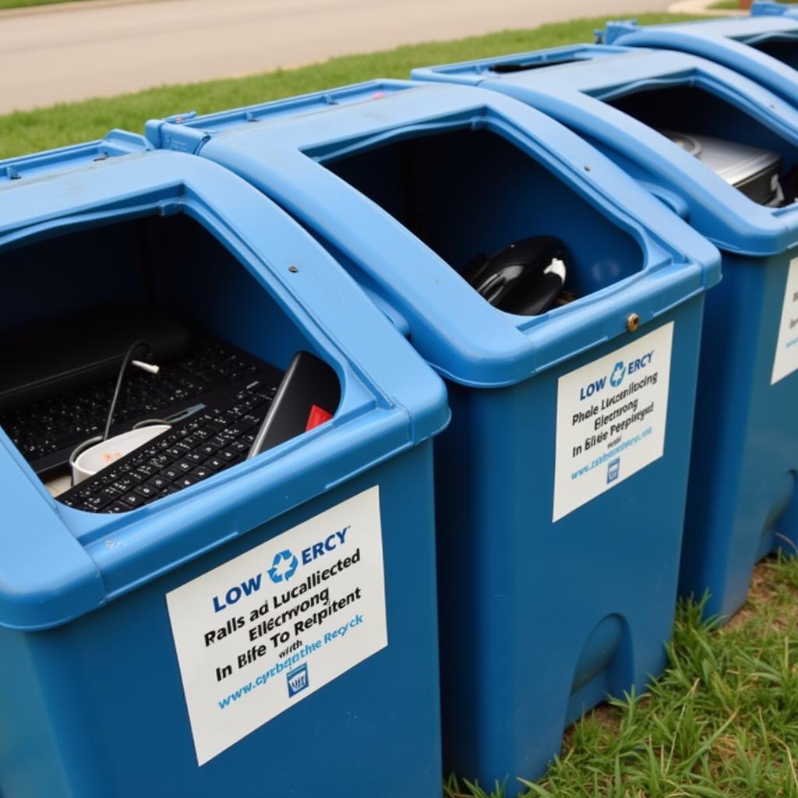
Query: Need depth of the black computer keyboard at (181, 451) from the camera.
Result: About 168 cm.
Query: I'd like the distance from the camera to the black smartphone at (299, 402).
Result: About 169 cm.
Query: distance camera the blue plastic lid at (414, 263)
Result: About 171 cm.
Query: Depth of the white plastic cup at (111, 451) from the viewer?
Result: About 171 cm.
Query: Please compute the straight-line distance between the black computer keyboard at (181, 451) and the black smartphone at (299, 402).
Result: About 14 cm.
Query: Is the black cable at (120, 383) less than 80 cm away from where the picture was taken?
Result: Nope.
